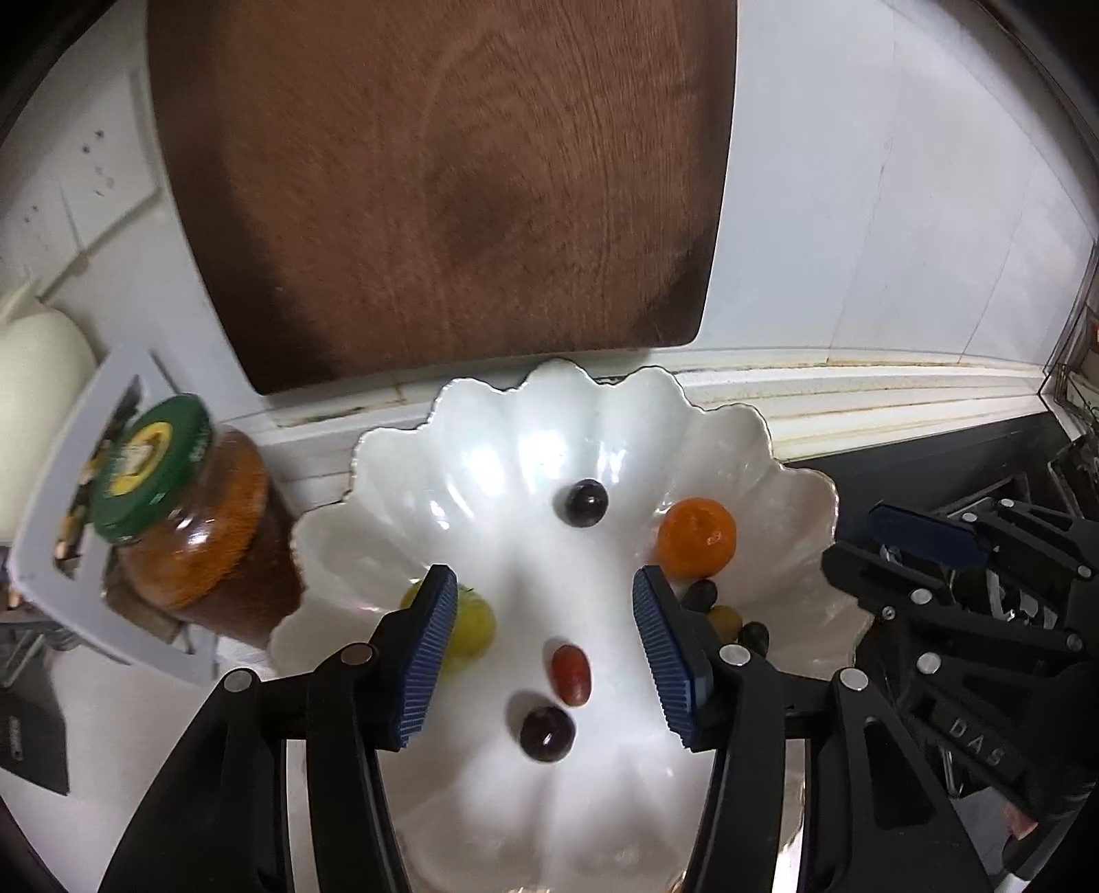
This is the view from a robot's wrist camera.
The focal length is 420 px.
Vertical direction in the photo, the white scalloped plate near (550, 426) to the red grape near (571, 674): down.
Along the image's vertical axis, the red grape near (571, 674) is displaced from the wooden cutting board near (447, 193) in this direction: down.
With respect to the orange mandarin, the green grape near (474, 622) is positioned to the left in the frame.
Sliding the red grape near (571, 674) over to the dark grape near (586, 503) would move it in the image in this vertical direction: up.
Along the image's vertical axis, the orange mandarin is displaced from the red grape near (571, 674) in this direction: up.
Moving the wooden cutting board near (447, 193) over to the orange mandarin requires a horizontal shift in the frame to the right.
